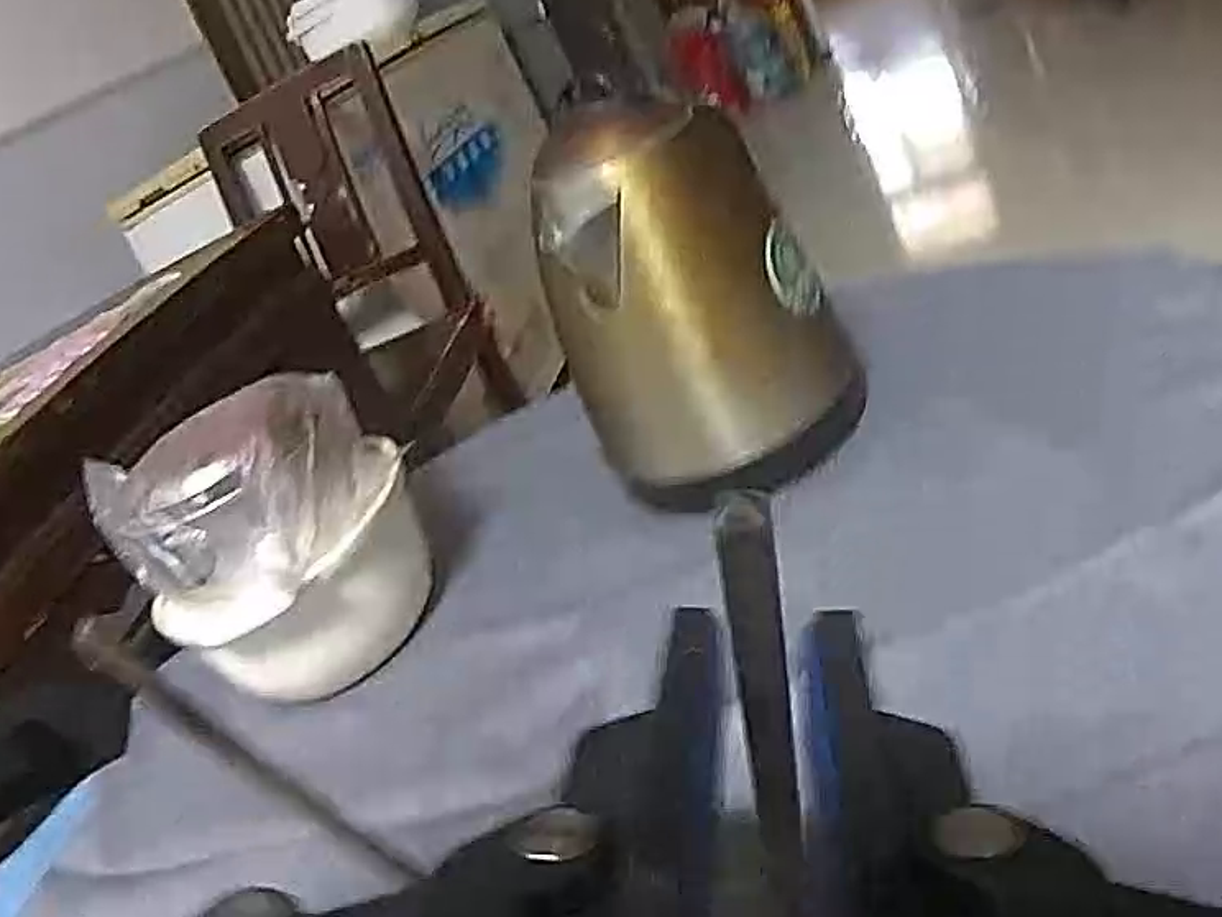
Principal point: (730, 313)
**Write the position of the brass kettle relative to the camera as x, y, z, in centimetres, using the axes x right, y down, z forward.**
(-2.0, -0.7, 52.3)

